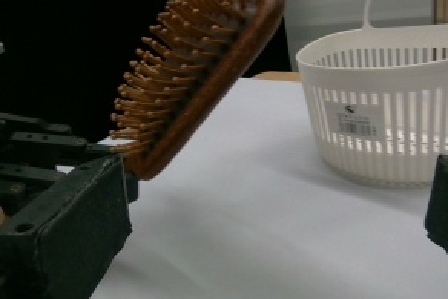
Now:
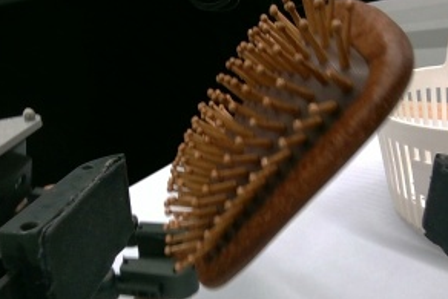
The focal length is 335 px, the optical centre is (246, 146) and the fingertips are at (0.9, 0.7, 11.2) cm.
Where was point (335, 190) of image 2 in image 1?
[269, 142]
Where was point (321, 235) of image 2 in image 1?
[253, 175]
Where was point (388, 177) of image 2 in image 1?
[313, 122]
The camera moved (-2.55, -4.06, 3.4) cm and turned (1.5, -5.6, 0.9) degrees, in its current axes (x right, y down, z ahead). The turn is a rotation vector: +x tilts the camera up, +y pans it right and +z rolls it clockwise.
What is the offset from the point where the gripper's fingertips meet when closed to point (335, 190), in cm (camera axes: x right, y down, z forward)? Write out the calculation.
Same point in image 1: (269, 142)
Lens distortion: small
Corrected for the turn = (269, 142) rotated by (-1.5, 5.6, -0.9) degrees = (302, 150)
Disparity in y = 150 - 190 = -40 px
Pixels from centre = 150 - 146 = 4 px
Depth = (focal length * move down - pixels from centre * move ahead) / disparity = (335 * (-4.06) - 4 * 3.4) / (-40) = (-1360.1 - 13.6) / (-40) = -1373.7 / (-40) = 34.3 cm
Right of the camera = (x - centre x) * depth / focal length = (335 - 246) * 34.3 / 335 = 9.1 cm
Down from the camera = (y - centre y) * depth / focal length = (190 - 146) * 34.3 / 335 = 4.5 cm
From the fingertips = (right, down, depth) - fingertips = (9.1, 4.5, 34.3) - (0.9, 0.7, 11.2) = (8.2, 3.8, 23.1) cm
If I closed now, would that point be between the fingertips? no
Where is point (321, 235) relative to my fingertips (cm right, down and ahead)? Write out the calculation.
Same point in image 1: (253, 175)
Lens distortion: small
Corrected for the turn = (253, 175) rotated by (-1.5, 5.6, -0.9) degrees = (287, 184)
Disparity in y = 184 - 235 = -51 px
Pixels from centre = 184 - 146 = 38 px
Depth = (focal length * move down - pixels from centre * move ahead) / disparity = (335 * (-4.06) - 38 * 3.4) / (-51) = (-1360.1 - 129.2) / (-51) = -1489.3 / (-51) = 29.2 cm
Right of the camera = (x - centre x) * depth / focal length = (321 - 246) * 29.2 / 335 = 6.5 cm
Down from the camera = (y - centre y) * depth / focal length = (235 - 146) * 29.2 / 335 = 7.8 cm
From the fingertips = (right, down, depth) - fingertips = (6.5, 7.8, 29.2) - (0.9, 0.7, 11.2) = (5.6, 7.1, 18.0) cm
If I closed now, would that point be between the fingertips? no
